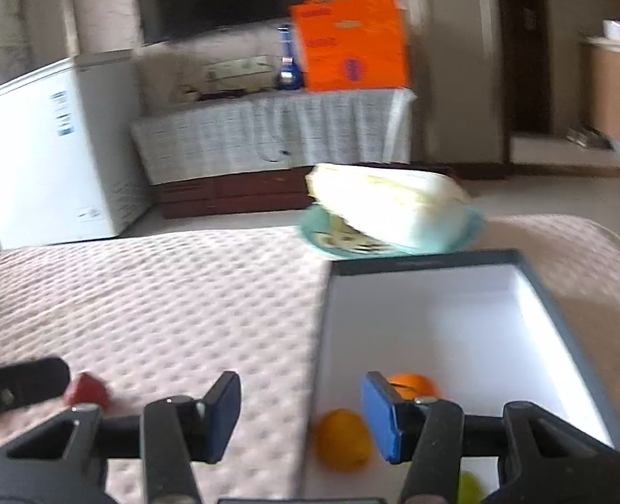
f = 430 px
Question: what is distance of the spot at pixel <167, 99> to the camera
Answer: About 213 centimetres

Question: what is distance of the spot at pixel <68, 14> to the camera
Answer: About 192 centimetres

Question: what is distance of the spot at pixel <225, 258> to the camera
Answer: About 50 centimetres

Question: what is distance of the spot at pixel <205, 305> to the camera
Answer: About 41 centimetres

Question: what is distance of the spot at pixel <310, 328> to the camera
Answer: About 36 centimetres

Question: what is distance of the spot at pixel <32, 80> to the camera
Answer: About 150 centimetres

